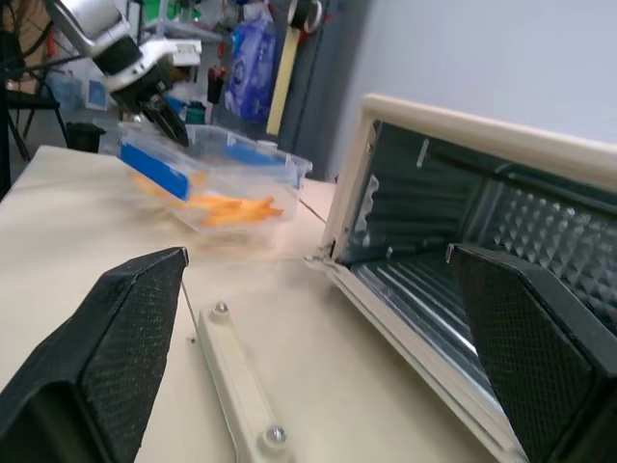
depth reading for the oven at 464,222: 45 centimeters
the surface at 378,31 camera distance: 91 centimeters
sensor-to-door handle at 236,387 distance: 22 centimeters
direct distance the door handle at 236,387–the surface at 415,115: 22 centimeters
closest between the surface at 61,338 and the surface at 415,115: the surface at 61,338
